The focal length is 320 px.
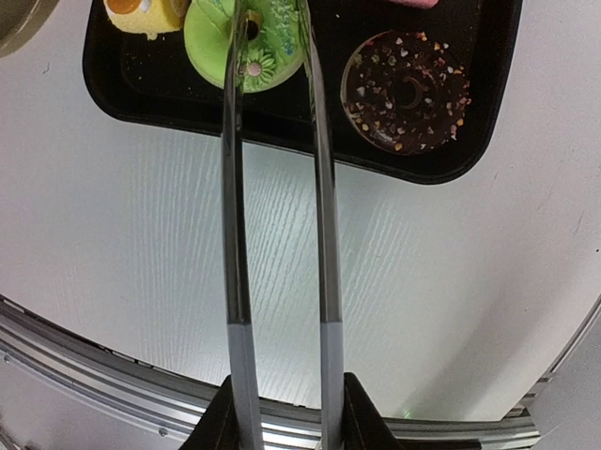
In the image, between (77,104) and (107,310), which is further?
(107,310)

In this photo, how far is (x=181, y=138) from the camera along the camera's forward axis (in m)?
0.188

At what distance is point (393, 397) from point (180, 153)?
28.0 centimetres

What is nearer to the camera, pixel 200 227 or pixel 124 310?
pixel 200 227

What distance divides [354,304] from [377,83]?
15.3cm

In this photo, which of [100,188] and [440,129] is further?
[100,188]

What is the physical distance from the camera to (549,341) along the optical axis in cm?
23.9

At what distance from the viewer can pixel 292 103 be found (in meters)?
0.176

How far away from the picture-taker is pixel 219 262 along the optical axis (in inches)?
8.69

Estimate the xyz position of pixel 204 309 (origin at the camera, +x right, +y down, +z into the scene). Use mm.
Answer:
(-70, 66, 239)

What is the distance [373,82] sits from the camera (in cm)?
14.1

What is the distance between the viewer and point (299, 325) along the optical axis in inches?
9.41

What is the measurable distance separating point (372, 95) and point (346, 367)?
0.709 feet

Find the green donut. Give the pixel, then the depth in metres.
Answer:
[270, 42], 0.134 metres

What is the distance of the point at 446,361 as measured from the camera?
25.0 centimetres

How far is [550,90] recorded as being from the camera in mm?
157

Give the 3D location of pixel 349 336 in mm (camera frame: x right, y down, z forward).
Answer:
(44, 87, 241)

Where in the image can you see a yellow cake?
(151,10)

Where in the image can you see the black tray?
(142, 89)

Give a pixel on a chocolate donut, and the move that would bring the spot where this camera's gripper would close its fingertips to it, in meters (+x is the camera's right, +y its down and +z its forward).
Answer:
(406,91), offset (0.056, -0.118, 0.051)

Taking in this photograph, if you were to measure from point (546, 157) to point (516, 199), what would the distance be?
3.8 centimetres
